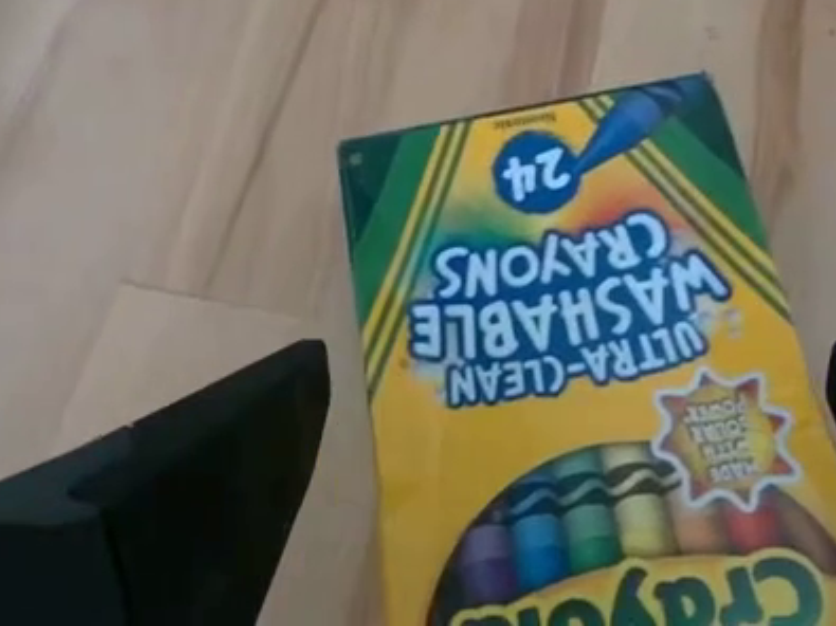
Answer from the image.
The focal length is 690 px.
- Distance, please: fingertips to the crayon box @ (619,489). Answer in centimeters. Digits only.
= 2
